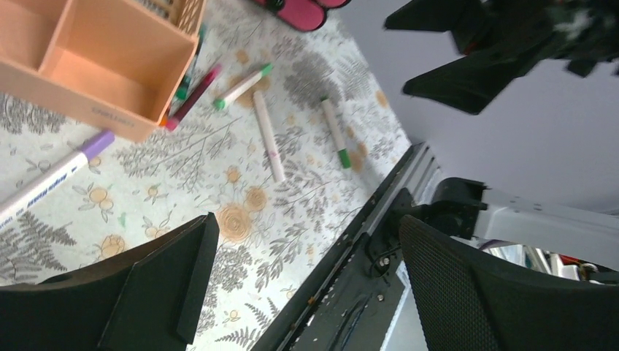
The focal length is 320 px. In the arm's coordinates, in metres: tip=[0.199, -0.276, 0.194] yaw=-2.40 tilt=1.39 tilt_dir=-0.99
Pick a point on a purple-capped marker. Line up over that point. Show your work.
Purple-capped marker: at (22, 200)
Going straight down, the gripper lands at: (162, 268)
Gap right in the picture ≈ -0.105 m
Gap up in the picture ≈ 0.030 m
Picture right, in the arm's axes = (cos(yaw), sin(yaw)) = (cos(-2.40), sin(-2.40)) = (-0.737, -0.675)
Picture up, in the arm's axes = (-sin(yaw), cos(yaw)) = (0.675, -0.737)
Move = gap right · picture right + gap up · picture up = -0.105 · (-0.737, -0.675) + 0.030 · (0.675, -0.737) = (0.098, 0.049) m
Goal = tip + move = (0.199, -0.276) + (0.098, 0.049) = (0.297, -0.227) m
Distance to move = √(0.098² + 0.049²) = 0.110 m
Lined up already (within 0.02 m)? 0.110 ≥ 0.02, so no
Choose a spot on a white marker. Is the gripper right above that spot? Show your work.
White marker: at (258, 99)
Going straight down, the gripper lands at: (162, 268)
Gap right in the picture ≈ 0.074 m
Gap up in the picture ≈ 0.224 m
Picture right, in the arm's axes = (cos(yaw), sin(yaw)) = (cos(-2.40), sin(-2.40)) = (-0.737, -0.675)
Picture up, in the arm's axes = (-sin(yaw), cos(yaw)) = (0.675, -0.737)
Move = gap right · picture right + gap up · picture up = 0.074 · (-0.737, -0.675) + 0.224 · (0.675, -0.737) = (0.097, -0.215) m
Goal = tip + move = (0.199, -0.276) + (0.097, -0.215) = (0.296, -0.491) m
Distance to move = √(0.097² + (-0.215)²) = 0.236 m
Lined up (within 0.02 m)? 0.236 ≥ 0.02, so no
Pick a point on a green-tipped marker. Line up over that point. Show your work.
Green-tipped marker: at (328, 106)
Going straight down, the gripper lands at: (162, 268)
Gap right in the picture ≈ 0.203 m
Gap up in the picture ≈ 0.284 m
Picture right, in the arm's axes = (cos(yaw), sin(yaw)) = (cos(-2.40), sin(-2.40)) = (-0.737, -0.675)
Picture up, in the arm's axes = (-sin(yaw), cos(yaw)) = (0.675, -0.737)
Move = gap right · picture right + gap up · picture up = 0.203 · (-0.737, -0.675) + 0.284 · (0.675, -0.737) = (0.042, -0.346) m
Goal = tip + move = (0.199, -0.276) + (0.042, -0.346) = (0.241, -0.622) m
Distance to move = √(0.042² + (-0.346)²) = 0.349 m
Lined up already (within 0.02 m)? 0.349 ≥ 0.02, so no
